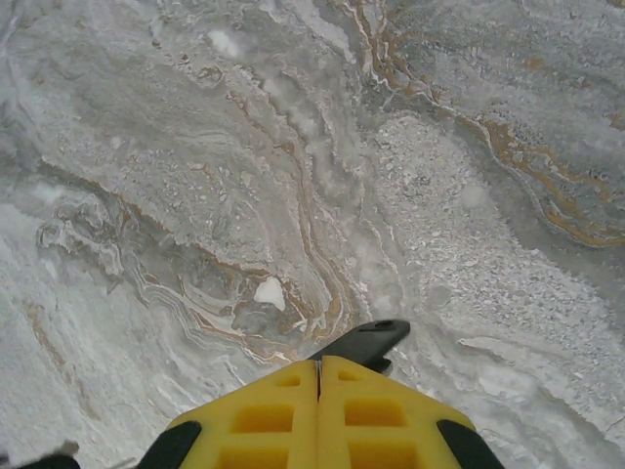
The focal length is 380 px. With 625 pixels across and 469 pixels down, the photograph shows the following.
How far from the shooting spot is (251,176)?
24.8 cm

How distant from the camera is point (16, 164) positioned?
339mm

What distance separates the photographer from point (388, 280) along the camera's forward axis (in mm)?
208

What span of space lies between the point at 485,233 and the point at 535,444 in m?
0.101

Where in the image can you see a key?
(363, 342)

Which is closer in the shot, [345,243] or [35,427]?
[345,243]

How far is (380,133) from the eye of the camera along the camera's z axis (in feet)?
0.721

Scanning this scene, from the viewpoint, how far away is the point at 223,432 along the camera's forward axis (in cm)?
6.2

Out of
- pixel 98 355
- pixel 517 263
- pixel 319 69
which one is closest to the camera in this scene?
pixel 517 263

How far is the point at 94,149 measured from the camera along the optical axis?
0.305m

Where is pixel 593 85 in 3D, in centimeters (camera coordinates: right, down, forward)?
(13.6, -7.3, 18.3)

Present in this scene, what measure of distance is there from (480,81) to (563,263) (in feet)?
0.337

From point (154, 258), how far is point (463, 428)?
0.249 m

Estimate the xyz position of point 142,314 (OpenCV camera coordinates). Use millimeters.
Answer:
(-121, 56, 267)

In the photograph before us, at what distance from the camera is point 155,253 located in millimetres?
269

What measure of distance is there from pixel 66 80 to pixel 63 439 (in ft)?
0.955

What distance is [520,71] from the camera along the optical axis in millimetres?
196

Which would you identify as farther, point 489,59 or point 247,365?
point 247,365
